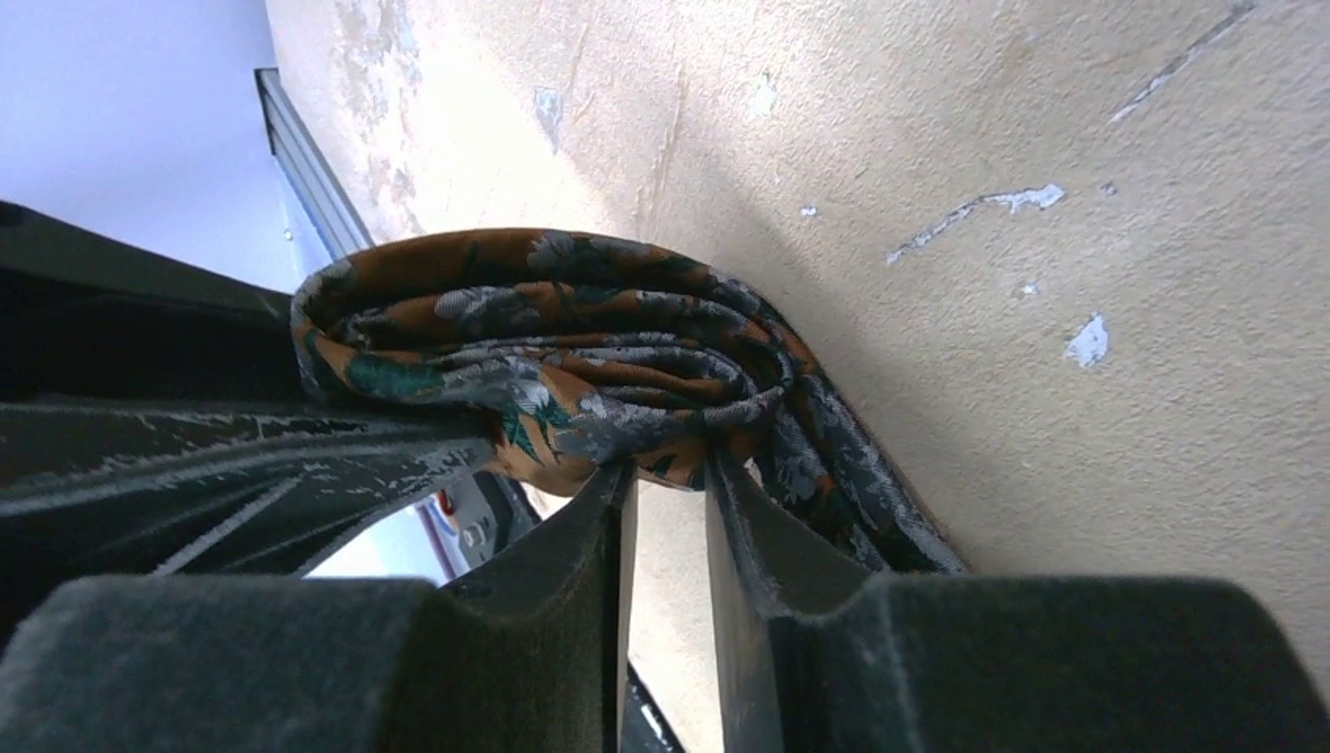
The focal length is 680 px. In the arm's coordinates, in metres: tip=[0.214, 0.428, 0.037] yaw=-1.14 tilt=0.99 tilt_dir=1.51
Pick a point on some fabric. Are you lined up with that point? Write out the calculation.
Fabric: at (625, 356)
Going straight down, the gripper lands at: (749, 424)
Gap right in the picture ≈ -0.001 m
Gap up in the picture ≈ 0.027 m
Picture right, in the arm's axes = (cos(yaw), sin(yaw)) = (cos(-1.14), sin(-1.14)) = (0.418, -0.909)
Picture up, in the arm's axes = (-sin(yaw), cos(yaw)) = (0.909, 0.418)
Move = gap right × picture right + gap up × picture up = -0.001 × (0.418, -0.909) + 0.027 × (0.909, 0.418) = (0.024, 0.012) m
New position = tip + move = (0.214, 0.428) + (0.024, 0.012) = (0.238, 0.440) m
Length of the move = √(0.024² + 0.012²) = 0.027 m
Lined up (within 0.02 m)? 0.027 ≥ 0.02, so no
